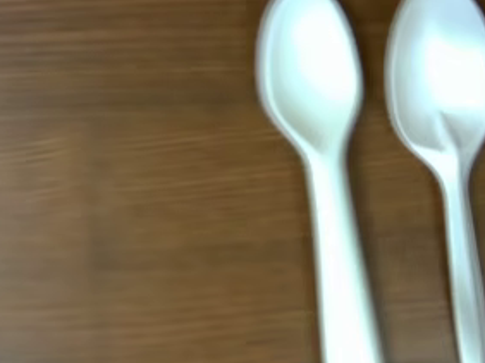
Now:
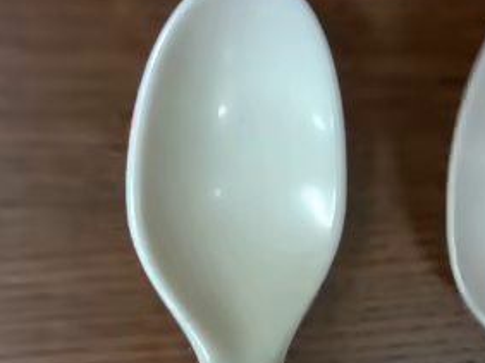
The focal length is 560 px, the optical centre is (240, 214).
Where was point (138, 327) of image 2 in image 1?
[250, 162]
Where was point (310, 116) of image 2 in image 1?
[325, 50]
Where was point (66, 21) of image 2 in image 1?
[209, 14]
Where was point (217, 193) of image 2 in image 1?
[285, 87]
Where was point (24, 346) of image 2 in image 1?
[190, 174]
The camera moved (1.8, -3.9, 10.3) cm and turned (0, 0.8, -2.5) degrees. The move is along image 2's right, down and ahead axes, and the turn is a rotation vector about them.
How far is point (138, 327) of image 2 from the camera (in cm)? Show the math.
Match in image 1: (250, 162)
Lens distortion: small
Corrected for the turn = (250, 162) rotated by (0, -0.8, 2.5) degrees = (244, 162)
Disparity in y = 162 − 327 = -165 px
Pixels from centre = 162 − 214 = -52 px
Depth = (focal length × move down − pixels from centre × move ahead) ÷ disparity = (560 × (-3.9) − (-52) × 10.3) ÷ (-165) = (-2184 − (-535.6)) ÷ (-165) = -1648.4 ÷ (-165) = 10.0 cm
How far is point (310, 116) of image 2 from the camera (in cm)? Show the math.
Match in image 1: (325, 50)
Lens distortion: small
Corrected for the turn = (325, 50) rotated by (0, -0.8, 2.5) degrees = (324, 54)
Disparity in y = 54 − 116 = -62 px
Pixels from centre = 54 − 214 = -160 px
Depth = (focal length × move down − pixels from centre × move ahead) ÷ disparity = (560 × (-3.9) − (-160) × 10.3) ÷ (-62) = (-2184 − (-1648)) ÷ (-62) = -536 ÷ (-62) = 8.6 cm
